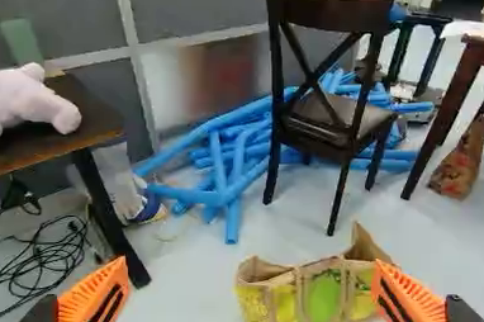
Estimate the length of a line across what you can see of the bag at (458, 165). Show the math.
Real span ≈ 46.5 cm
Endpoints: (445, 196), (481, 116)
Apparent span = sqrt((481 - 445)^2 + (196 - 116)^2) = 88 px
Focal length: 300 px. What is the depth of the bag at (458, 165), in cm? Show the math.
Depth = focal length * real span / apparent span = 300 * 46.5 / 88 = 158.5 cm
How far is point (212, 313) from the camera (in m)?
1.081
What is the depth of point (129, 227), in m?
1.399
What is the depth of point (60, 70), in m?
1.119
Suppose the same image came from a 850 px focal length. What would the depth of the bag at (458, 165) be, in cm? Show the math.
Depth = focal length * real span / apparent span = 850 * 46.5 / 88 = 449.1 cm
